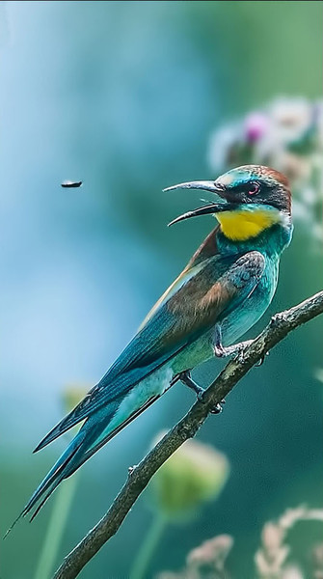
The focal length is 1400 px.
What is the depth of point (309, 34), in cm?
85.5
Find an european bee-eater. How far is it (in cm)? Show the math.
Location: (189, 313)
Edge pixels: (33, 515), (287, 182)
Apparent size = √((287 - 33)² + (515 - 182)²) = 419 px
Actual size ≈ 21.5 cm
Depth = focal length · actual size / apparent size = 1400 · 21.5 / 419 = 71.8 cm
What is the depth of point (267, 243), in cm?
73.2
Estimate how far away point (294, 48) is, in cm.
85.4
